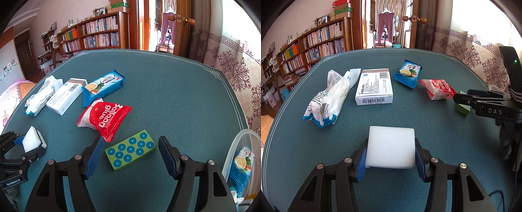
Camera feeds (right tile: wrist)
the white medicine box at x=375, y=86 broader than 3 centimetres
Answer yes or no.
yes
Depth comparison between the white medicine box at x=375, y=86 and the white crumpled bag at x=329, y=97: which is farther?
the white medicine box
How far is the white foam block at x=391, y=144 from me, looking through this camera?
9.9 centimetres
